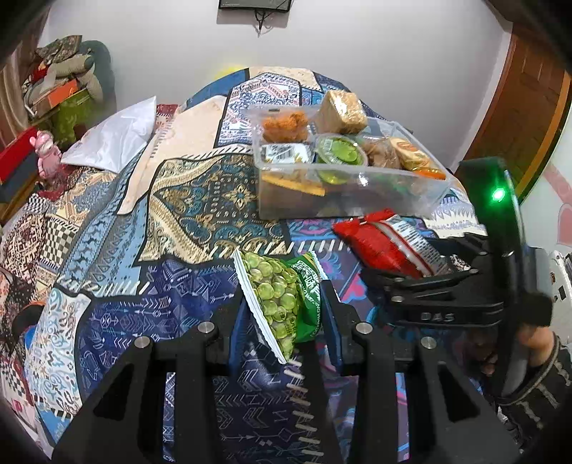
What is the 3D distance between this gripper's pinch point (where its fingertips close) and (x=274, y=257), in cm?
6.2

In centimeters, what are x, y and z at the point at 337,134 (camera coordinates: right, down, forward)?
(5.7, -10.7, 22.5)

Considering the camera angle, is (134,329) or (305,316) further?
(134,329)

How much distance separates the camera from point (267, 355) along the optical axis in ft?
0.439

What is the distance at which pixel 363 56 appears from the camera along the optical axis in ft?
3.334

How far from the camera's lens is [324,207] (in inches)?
9.04

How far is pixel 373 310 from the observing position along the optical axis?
0.533ft

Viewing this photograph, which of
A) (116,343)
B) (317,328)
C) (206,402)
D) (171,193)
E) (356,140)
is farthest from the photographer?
(356,140)

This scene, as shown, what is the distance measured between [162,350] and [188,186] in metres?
0.228

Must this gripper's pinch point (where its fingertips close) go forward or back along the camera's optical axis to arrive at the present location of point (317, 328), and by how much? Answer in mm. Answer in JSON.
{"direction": "back", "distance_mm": 28}

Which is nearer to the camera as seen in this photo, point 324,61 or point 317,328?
point 317,328

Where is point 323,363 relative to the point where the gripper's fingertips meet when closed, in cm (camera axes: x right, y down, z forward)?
(2.6, 5.9, 0.2)

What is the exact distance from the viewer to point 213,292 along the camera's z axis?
16.2 centimetres

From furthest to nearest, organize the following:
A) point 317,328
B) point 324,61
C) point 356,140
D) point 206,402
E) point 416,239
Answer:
point 324,61 > point 356,140 > point 416,239 > point 317,328 > point 206,402

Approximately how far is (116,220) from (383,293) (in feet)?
1.064

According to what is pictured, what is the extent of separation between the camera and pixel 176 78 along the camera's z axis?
3.300ft

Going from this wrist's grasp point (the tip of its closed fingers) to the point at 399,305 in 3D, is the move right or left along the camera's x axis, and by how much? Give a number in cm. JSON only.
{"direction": "right", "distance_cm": 7.2}

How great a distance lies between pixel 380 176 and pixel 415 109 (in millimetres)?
1695

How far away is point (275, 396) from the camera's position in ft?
0.372

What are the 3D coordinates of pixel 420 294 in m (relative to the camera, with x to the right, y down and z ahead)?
(0.088, 0.042, 0.121)

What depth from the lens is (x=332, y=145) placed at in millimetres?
213

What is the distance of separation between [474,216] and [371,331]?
1.323 ft

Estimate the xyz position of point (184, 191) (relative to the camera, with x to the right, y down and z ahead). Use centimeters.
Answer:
(-12.5, -4.8, 24.4)

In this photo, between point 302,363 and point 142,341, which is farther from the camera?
point 302,363

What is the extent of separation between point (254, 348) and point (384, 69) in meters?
1.655

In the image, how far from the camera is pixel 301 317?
105 mm

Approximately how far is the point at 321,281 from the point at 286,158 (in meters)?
0.137
